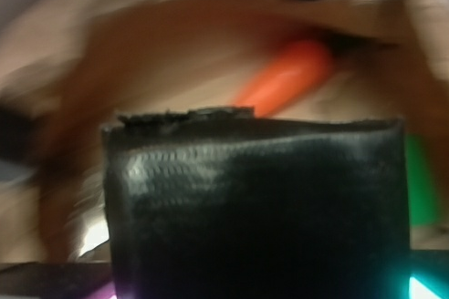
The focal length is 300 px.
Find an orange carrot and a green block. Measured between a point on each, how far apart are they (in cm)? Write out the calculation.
Orange carrot: at (283, 79), depth ≈ 19.1 cm
Green block: at (422, 189), depth ≈ 19.9 cm
Difference across the image ≈ 11.8 cm
Depth difference = 19.9 - 19.1 = 0.8 cm
Total distance = sqrt(difference across the image^2 + depth difference^2) = sqrt(11.8^2 + 0.8^2) = 11.8 cm
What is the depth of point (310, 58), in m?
0.191
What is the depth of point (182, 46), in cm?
19.2
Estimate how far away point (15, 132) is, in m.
0.122
